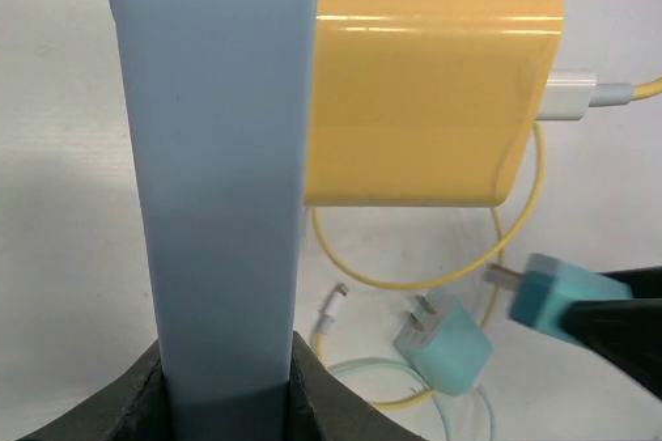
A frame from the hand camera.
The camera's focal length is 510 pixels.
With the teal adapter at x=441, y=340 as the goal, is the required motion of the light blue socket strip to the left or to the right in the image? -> right
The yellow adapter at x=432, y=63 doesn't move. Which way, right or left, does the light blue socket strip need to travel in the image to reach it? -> right
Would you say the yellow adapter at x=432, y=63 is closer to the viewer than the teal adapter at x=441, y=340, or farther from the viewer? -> closer
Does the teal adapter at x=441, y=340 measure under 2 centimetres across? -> no
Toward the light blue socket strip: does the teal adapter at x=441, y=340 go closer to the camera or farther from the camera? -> closer
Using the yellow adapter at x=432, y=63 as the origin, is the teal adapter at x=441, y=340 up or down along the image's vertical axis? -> down
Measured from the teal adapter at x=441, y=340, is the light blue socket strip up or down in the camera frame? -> up
